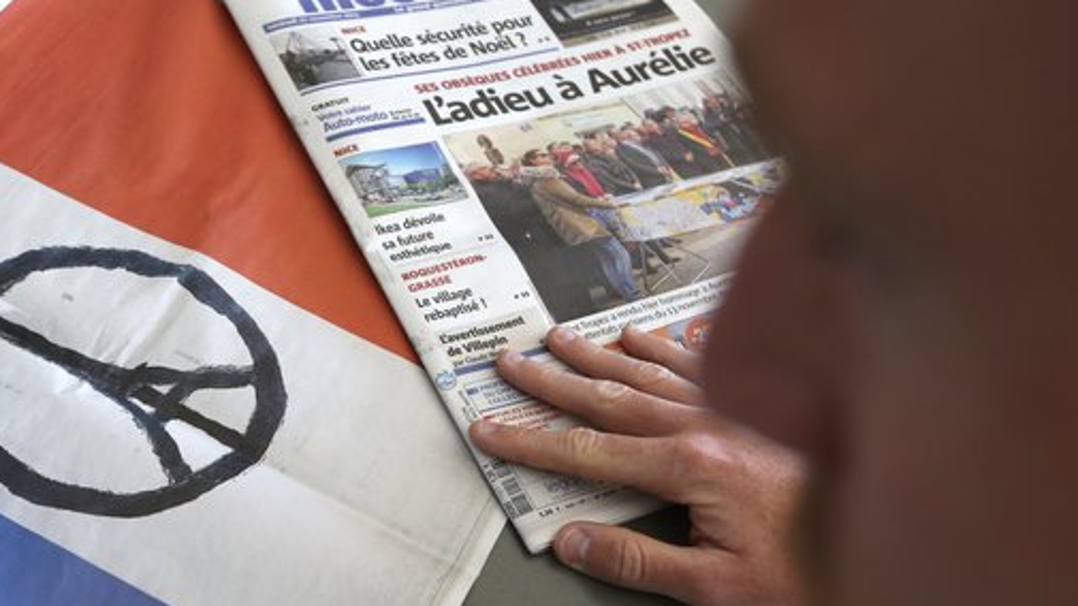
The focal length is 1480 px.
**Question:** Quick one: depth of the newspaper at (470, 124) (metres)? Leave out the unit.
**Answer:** 0.936

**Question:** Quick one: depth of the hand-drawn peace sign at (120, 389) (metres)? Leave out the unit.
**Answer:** 0.791

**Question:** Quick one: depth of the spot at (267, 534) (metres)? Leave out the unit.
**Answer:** 0.748

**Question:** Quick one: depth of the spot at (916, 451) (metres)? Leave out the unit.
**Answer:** 0.431

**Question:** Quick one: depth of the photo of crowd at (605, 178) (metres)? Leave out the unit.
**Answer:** 0.912

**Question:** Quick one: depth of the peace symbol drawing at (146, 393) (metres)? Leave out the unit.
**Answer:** 0.791

